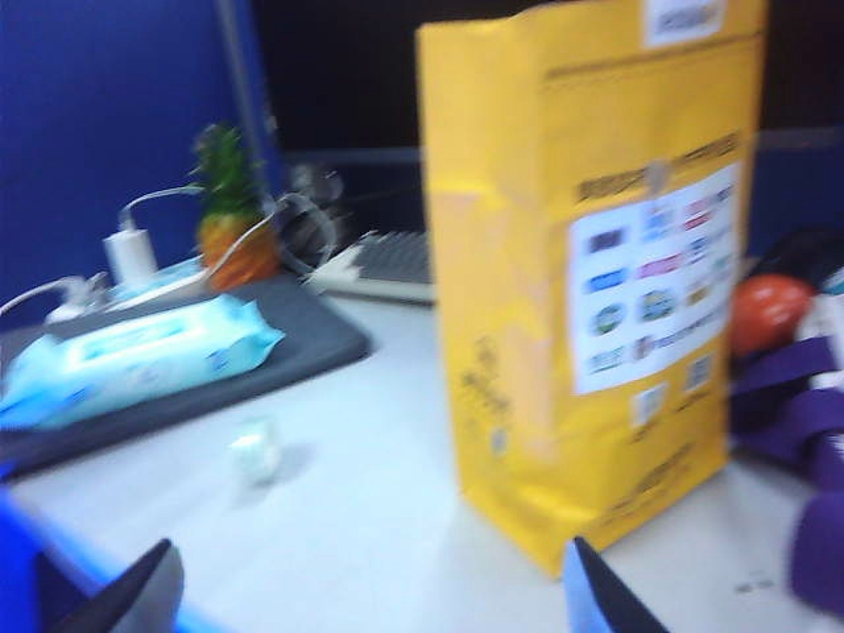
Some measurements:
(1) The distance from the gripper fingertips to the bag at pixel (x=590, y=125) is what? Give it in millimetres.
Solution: 193 millimetres
